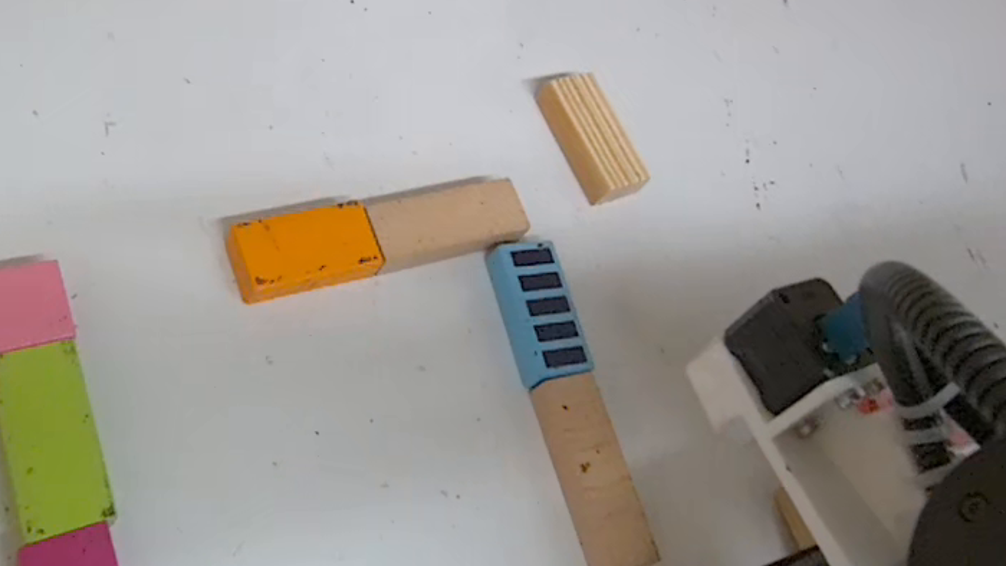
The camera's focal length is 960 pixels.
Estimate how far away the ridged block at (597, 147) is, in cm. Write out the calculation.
Physical span: about 6.4 cm
Opposite edges: (556, 75), (624, 196)
Apparent span = sqrt((624 - 556)^2 + (196 - 75)^2) = 139 px
Depth = focal length * physical span / apparent span = 960 * 6.4 / 139 = 44.2 cm
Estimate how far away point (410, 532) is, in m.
0.357
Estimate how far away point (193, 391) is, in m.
0.353
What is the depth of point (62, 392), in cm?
32.2
